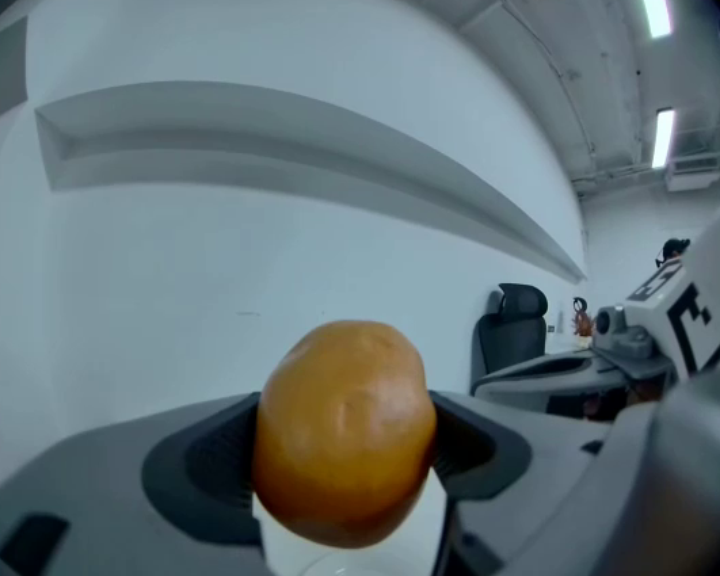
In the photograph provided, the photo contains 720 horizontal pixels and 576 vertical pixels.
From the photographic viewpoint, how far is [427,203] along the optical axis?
669 millimetres

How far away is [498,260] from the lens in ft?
2.952

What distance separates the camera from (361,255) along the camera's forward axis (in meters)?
0.538

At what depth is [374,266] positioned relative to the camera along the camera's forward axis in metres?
0.558

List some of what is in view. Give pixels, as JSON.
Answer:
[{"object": "food", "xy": [343, 422]}]

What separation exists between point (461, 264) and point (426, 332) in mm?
309

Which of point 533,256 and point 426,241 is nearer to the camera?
point 426,241

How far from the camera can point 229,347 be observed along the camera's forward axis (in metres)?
0.382

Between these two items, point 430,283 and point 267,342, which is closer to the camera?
point 267,342

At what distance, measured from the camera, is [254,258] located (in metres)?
0.412

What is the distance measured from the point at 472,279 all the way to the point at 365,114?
693 mm

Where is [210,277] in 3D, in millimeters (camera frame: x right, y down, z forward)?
(-312, -24, 368)

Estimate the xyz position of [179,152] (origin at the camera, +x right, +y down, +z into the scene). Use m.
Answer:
(-0.407, -0.317, 0.319)

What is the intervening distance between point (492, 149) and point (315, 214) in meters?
0.763

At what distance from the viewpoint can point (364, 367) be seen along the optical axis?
0.082m

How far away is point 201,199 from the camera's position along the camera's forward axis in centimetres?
35.4

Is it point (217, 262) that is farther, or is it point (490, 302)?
point (490, 302)

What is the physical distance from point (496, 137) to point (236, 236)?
1081 millimetres
